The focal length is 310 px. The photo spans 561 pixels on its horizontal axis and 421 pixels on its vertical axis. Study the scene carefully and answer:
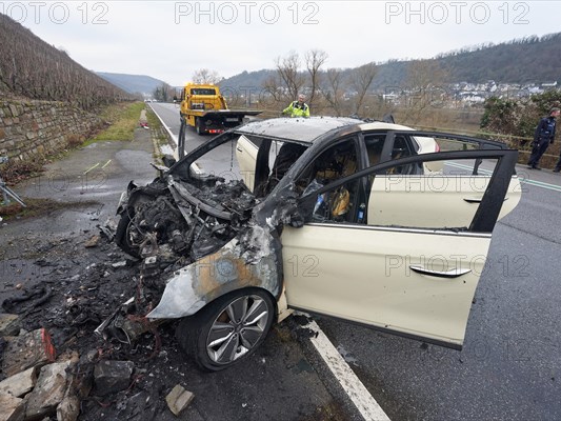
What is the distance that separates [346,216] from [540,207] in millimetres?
5368

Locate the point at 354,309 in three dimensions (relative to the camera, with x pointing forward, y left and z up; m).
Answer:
(2.26, -0.53, -0.72)

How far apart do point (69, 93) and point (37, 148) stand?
9.98 m

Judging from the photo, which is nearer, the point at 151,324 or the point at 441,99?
the point at 151,324

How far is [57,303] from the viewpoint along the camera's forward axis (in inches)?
112

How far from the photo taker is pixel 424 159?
207 cm

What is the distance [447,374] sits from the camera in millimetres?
2304

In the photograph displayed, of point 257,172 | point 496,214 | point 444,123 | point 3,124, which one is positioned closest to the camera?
point 496,214

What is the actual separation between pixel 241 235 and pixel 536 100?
15.3 m

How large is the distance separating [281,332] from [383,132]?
2114 millimetres

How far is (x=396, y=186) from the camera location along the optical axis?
2896mm

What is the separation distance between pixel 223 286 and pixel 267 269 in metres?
0.34

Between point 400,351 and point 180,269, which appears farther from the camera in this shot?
point 400,351

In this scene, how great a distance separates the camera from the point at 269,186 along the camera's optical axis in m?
3.47

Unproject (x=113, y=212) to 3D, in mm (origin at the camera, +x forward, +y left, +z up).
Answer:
(5124, 2768, -25)

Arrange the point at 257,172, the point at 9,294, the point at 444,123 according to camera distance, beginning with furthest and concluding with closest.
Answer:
the point at 444,123, the point at 257,172, the point at 9,294

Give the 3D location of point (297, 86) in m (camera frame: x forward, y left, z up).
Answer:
(28.92, -1.55, 11.48)

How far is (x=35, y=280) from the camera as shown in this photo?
10.5ft

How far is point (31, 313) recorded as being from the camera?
2.72 metres

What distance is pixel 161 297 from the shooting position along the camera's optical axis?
2.02 m

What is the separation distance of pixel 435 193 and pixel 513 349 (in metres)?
1.44

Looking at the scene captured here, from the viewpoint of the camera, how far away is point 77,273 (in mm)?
3331

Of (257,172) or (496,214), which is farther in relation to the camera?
(257,172)
